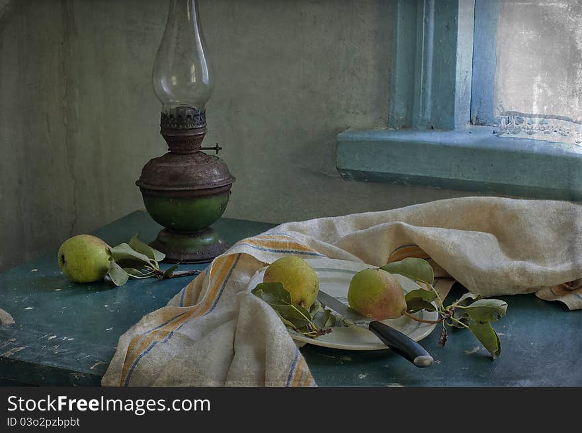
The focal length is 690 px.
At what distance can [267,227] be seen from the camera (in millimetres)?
1186

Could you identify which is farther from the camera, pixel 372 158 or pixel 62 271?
pixel 372 158

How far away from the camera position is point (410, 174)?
1.15 metres

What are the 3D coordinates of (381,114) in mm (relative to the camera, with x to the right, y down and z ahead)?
(158, -179, 1206)

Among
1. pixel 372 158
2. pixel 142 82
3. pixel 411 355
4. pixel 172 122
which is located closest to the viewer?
pixel 411 355

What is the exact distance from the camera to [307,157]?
1.29 metres

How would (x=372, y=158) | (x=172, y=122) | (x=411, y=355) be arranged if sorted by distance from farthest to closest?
(x=372, y=158) > (x=172, y=122) > (x=411, y=355)

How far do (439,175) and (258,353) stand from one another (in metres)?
0.60

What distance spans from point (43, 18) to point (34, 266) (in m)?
0.71

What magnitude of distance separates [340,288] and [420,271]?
0.10 metres

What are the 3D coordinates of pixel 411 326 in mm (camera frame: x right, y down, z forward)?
(123, 113, 705)

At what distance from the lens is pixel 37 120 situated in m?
1.52

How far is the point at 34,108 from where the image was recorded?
1.51 meters

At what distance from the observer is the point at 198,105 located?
101 cm

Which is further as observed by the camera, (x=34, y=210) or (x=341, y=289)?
(x=34, y=210)

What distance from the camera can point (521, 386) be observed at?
2.06 ft

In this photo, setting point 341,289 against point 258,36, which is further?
point 258,36

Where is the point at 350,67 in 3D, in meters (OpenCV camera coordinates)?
(0.10, -0.26, 1.21)

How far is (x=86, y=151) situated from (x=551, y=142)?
37.8 inches

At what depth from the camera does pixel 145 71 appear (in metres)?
1.38

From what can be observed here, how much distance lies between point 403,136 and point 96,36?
26.9 inches

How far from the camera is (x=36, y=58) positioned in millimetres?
1479
